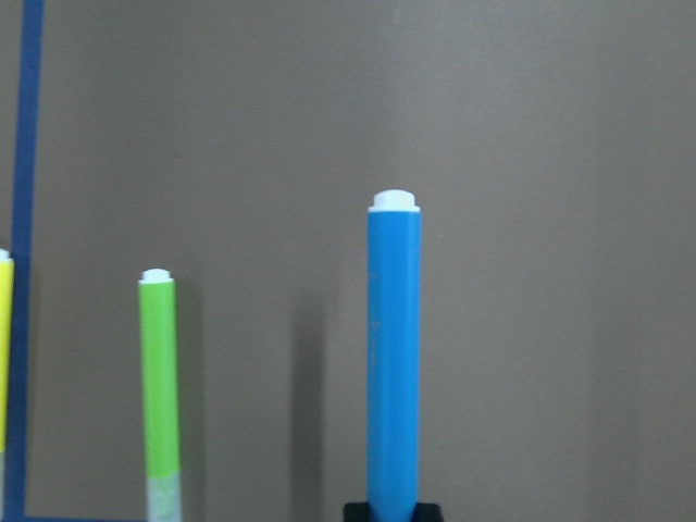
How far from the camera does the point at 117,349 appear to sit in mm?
244

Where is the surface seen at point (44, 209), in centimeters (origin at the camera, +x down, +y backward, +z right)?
(-2.4, -24.2, -14.7)

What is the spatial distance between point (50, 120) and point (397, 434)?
220 millimetres

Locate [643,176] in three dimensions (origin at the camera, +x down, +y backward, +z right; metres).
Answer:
(-0.040, -0.245, 0.145)

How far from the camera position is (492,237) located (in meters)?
0.245

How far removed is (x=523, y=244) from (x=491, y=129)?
58 millimetres

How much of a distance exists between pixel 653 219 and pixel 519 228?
0.066 meters

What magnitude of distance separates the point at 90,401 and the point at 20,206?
0.101 metres

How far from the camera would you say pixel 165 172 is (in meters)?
0.242

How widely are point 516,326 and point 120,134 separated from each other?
8.41 inches

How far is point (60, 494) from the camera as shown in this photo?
0.246m

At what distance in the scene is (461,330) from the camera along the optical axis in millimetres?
247

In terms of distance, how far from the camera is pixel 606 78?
24.3cm

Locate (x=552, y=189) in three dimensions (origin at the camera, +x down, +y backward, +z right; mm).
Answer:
(-34, -245, 100)

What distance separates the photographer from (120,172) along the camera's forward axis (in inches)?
9.50

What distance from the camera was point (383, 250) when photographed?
13.6 cm

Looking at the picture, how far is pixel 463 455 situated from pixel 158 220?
18.9 cm

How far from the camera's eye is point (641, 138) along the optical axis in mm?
245
